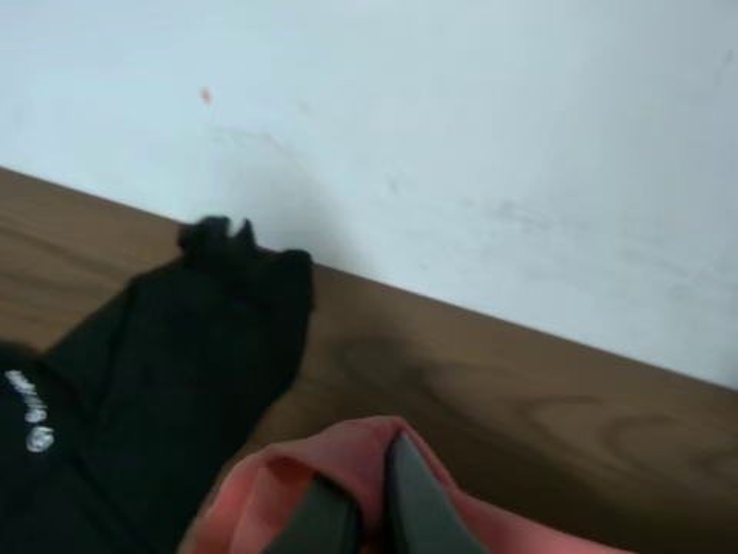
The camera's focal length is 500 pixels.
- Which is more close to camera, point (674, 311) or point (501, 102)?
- point (501, 102)
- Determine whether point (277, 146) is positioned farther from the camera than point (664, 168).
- yep
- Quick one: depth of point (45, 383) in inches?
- Somewhere near 15.4 in.
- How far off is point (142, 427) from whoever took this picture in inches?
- Around 15.4 in.
